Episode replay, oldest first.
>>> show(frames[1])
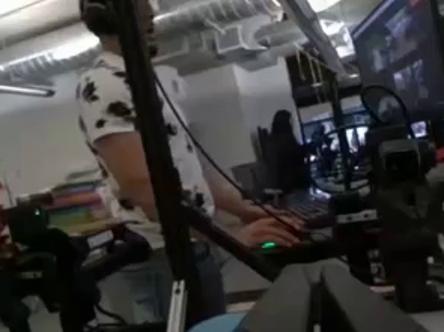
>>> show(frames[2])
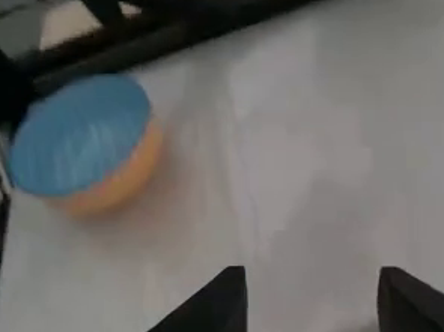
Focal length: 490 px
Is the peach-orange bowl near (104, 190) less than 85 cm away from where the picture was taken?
yes
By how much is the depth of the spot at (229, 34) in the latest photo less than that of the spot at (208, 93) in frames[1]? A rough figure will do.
449 cm
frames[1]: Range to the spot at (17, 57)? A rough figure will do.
about 431 cm
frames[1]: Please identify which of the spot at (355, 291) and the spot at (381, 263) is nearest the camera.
the spot at (355, 291)
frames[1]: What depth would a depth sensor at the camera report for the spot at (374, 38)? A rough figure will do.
about 142 cm
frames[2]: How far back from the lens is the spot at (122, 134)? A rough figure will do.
about 39 cm
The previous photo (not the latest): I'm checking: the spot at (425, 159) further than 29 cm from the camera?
yes
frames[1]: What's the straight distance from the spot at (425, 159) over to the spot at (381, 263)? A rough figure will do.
about 24 cm
